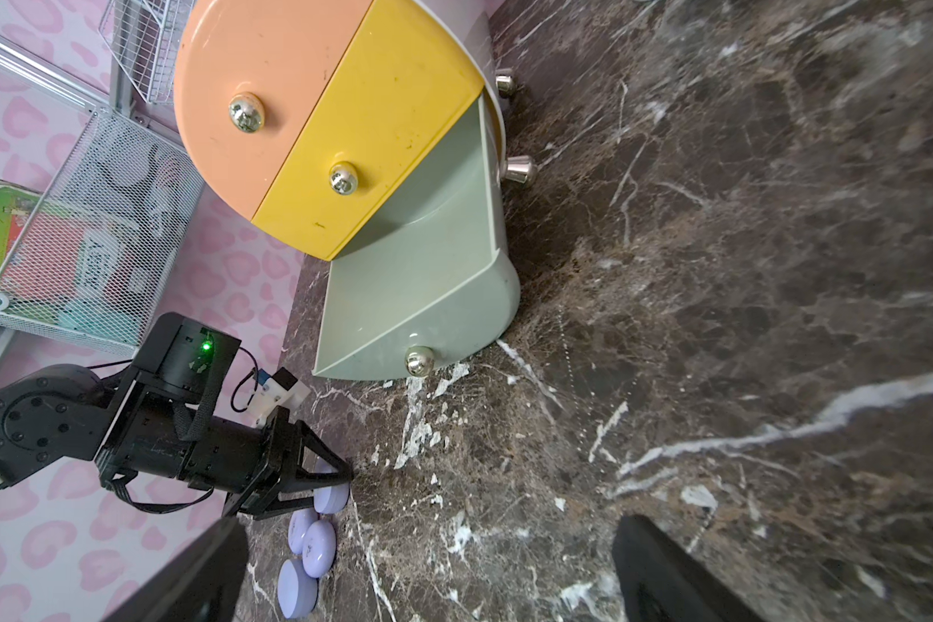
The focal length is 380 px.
- If I wanted my jaws lined up with the metal knob at (248, 112), how far would I slide sideways?
(A) right 11.6 cm (B) left 11.6 cm
- (B)
- how far forward must the claw go to be level with the metal knob at (248, 112)
(A) 42.6 cm (B) 21.3 cm
- (B)
